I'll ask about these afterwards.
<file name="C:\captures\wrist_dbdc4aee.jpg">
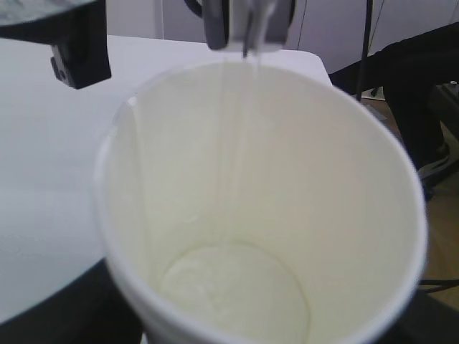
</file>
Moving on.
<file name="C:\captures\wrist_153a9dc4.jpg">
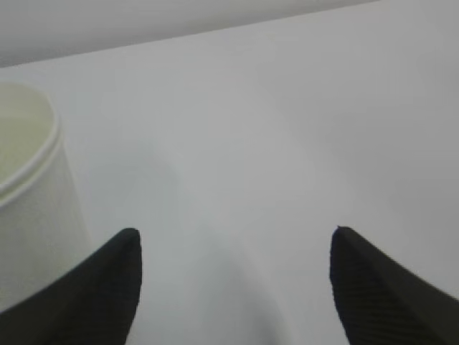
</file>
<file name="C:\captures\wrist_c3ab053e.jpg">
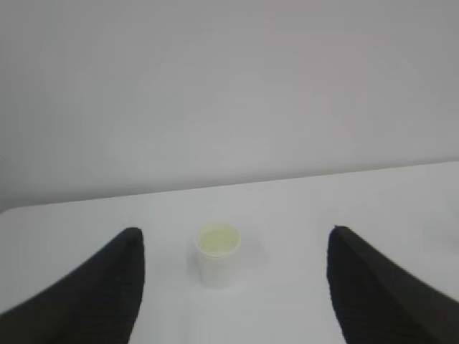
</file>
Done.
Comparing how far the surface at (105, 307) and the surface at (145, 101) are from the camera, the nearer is the surface at (105, 307).
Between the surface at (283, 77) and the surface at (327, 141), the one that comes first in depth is the surface at (283, 77).
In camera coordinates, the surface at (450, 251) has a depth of 591mm.
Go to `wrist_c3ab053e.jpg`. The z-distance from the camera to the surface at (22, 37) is 539mm.
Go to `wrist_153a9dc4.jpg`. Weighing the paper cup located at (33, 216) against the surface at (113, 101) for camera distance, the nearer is the paper cup located at (33, 216).
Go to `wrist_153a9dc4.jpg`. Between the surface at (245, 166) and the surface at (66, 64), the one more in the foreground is the surface at (245, 166).
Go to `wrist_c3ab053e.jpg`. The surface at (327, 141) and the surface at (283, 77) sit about 191mm from each other.
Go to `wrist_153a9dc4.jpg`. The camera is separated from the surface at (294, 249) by 201mm.
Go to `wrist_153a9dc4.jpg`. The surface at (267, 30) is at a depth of 423mm.
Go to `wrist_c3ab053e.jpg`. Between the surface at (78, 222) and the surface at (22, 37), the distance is 329mm.
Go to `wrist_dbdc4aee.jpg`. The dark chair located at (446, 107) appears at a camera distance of 342mm.
